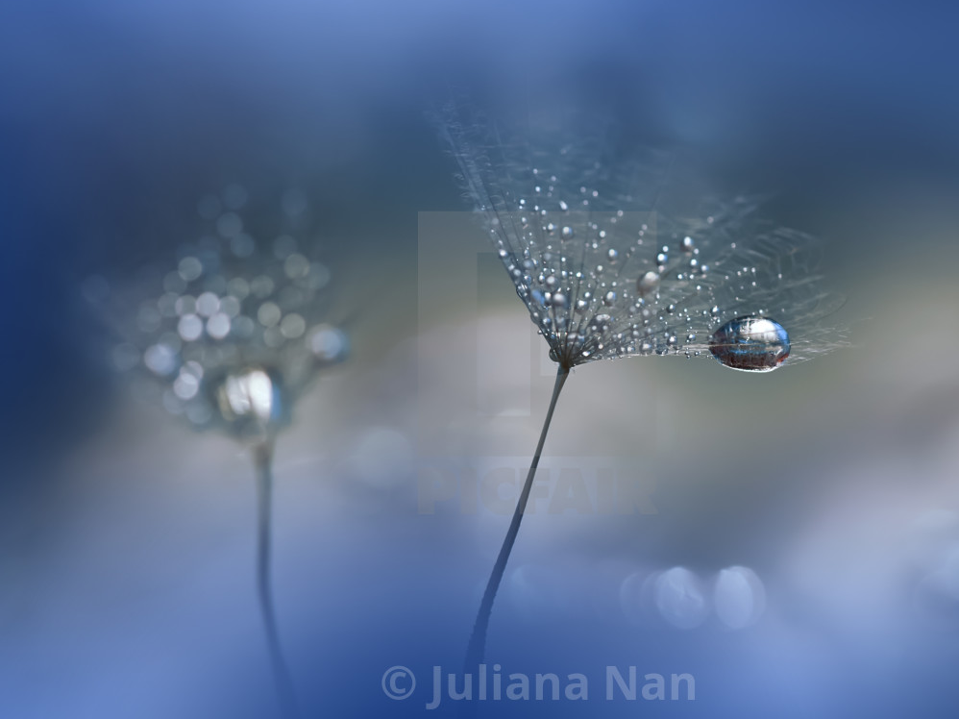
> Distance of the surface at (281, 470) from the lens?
0.019 metres.
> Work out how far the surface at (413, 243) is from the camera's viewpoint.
0.019 metres.
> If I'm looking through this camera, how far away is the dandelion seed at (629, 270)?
0.018 metres.
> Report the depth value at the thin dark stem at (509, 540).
0.019 metres.
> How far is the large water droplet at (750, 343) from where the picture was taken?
0.018 metres.
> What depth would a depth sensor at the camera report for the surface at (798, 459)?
0.019 metres.
